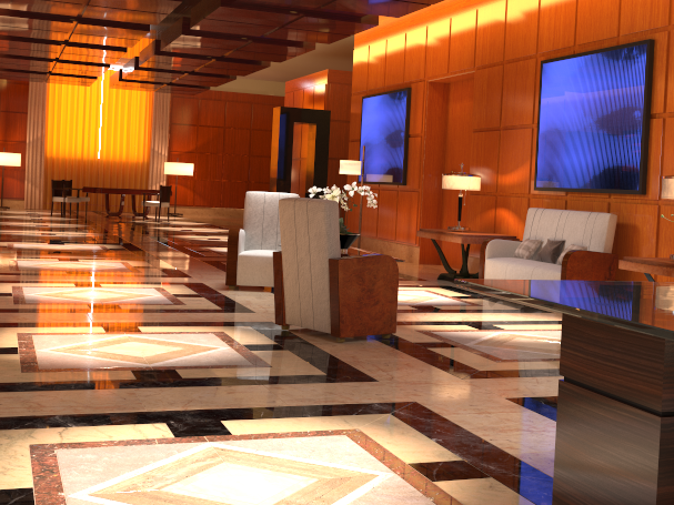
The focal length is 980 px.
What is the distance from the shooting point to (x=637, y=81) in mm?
9062

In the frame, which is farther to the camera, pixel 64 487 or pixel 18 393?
pixel 18 393

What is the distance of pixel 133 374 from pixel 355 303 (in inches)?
71.6

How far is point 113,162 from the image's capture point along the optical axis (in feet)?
94.0

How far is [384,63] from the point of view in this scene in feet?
50.9

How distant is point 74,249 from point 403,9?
5712mm

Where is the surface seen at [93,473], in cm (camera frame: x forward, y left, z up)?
(358, 85, -78)

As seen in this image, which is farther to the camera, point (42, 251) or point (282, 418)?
point (42, 251)

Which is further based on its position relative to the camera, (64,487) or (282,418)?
(282,418)

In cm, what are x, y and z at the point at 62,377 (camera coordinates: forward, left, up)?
(520, 140, -64)

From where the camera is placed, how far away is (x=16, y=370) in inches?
211

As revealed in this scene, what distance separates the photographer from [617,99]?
9.37 metres

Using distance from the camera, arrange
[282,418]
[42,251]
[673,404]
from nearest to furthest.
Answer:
[673,404] → [282,418] → [42,251]

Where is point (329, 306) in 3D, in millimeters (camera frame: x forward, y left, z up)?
(6705, 49, -366)

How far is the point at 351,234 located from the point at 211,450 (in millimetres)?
4760

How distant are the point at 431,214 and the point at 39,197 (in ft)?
55.5

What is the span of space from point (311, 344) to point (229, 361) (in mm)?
862

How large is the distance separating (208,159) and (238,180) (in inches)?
43.3

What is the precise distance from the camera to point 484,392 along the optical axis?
5.24 m

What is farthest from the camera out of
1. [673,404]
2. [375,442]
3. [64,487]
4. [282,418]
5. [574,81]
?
[574,81]

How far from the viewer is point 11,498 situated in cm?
328

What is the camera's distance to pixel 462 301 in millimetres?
9590

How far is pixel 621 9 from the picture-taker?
9460mm
